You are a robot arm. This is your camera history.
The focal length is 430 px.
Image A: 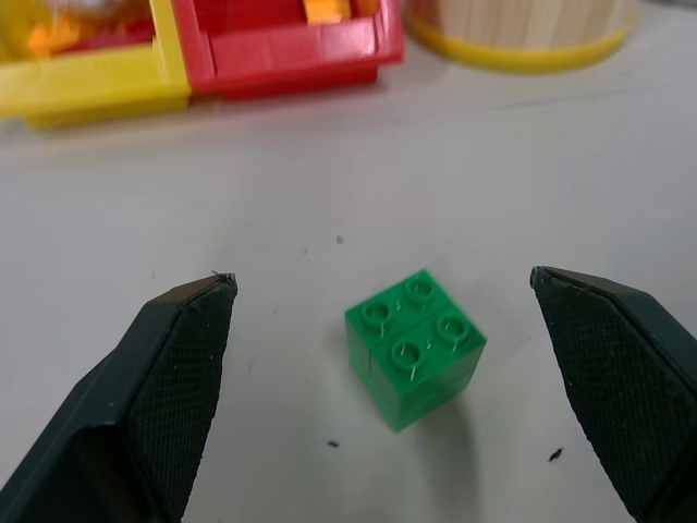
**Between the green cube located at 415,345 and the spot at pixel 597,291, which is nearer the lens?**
The spot at pixel 597,291.

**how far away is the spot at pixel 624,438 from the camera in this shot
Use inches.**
2.8 in.

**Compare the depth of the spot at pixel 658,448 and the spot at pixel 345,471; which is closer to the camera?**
The spot at pixel 658,448.

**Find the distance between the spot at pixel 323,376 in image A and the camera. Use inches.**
5.8 in.

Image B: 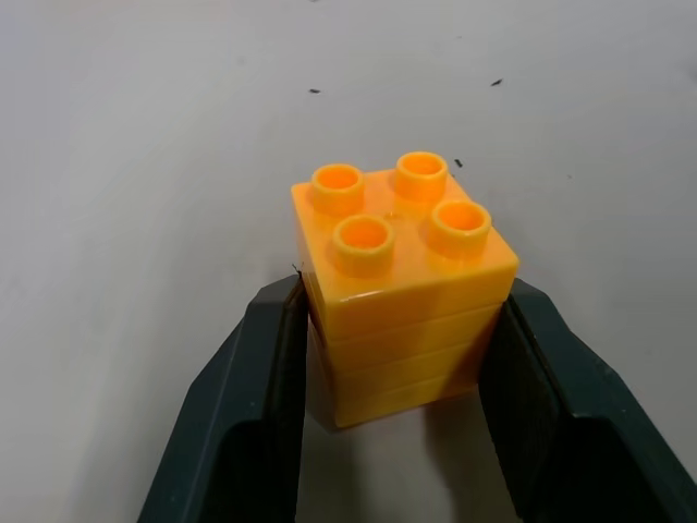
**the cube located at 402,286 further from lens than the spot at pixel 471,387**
Nope.

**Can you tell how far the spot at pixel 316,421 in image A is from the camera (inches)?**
5.4 in.

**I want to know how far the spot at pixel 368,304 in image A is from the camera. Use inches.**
5.1 in.

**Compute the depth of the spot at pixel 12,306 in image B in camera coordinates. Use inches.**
4.4 in.

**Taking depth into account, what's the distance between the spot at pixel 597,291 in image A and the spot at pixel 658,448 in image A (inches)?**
1.1 in.

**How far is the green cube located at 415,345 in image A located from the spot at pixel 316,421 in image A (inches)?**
1.7 in.

